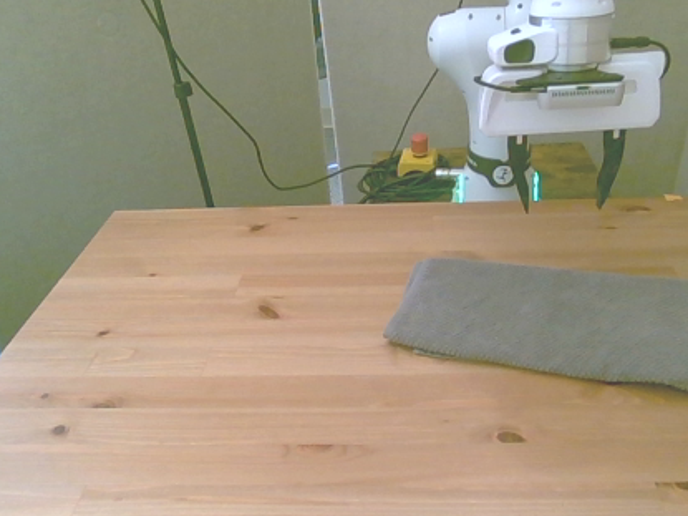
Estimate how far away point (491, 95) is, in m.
0.70
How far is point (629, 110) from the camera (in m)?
0.71
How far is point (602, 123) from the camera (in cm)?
71.4
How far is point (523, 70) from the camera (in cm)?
68.0
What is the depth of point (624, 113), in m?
0.71
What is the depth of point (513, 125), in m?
0.72
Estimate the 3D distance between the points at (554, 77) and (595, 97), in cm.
5.4
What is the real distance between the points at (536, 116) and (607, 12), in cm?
12.6
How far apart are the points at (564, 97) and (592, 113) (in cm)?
3.7
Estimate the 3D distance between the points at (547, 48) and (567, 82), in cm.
5.4
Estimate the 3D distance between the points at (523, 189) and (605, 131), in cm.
11.2
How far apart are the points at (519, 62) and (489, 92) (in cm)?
4.4
